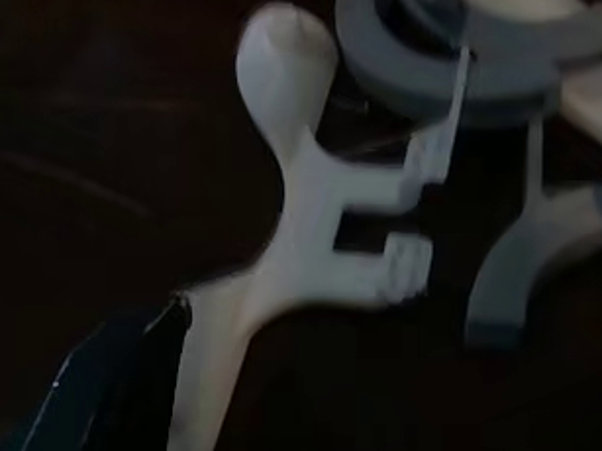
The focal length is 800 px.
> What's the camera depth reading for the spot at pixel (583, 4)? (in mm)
167 millimetres.
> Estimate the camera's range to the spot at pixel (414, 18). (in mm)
162 millimetres.
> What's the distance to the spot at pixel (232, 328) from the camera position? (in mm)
132 millimetres.
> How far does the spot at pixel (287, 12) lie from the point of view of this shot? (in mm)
169 millimetres.
